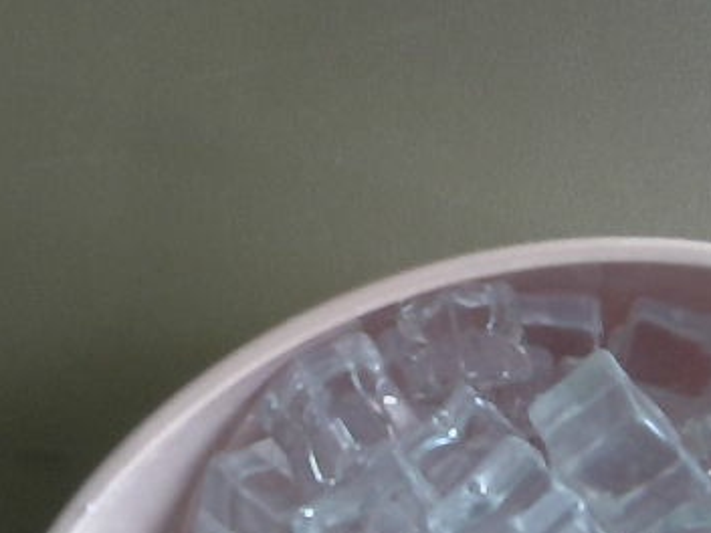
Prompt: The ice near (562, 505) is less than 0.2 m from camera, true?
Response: Yes

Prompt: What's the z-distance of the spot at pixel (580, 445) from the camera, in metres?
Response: About 0.171 m

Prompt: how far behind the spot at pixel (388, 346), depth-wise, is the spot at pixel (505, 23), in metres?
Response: About 0.039 m

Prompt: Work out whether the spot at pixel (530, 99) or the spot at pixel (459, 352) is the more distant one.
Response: The spot at pixel (530, 99)

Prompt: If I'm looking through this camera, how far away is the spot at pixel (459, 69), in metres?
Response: About 0.226 m

